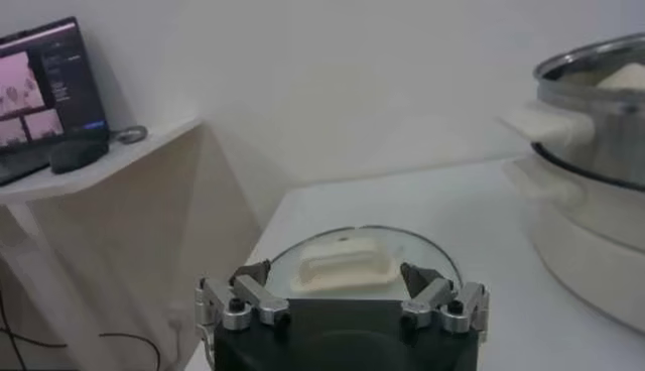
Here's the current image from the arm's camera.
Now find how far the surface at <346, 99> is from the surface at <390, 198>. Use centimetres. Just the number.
22.3

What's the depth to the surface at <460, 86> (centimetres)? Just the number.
63.1

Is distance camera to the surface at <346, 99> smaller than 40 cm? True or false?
false

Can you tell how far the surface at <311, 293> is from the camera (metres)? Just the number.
0.409

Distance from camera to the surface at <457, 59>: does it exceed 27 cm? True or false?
true

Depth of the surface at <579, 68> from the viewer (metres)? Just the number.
0.377

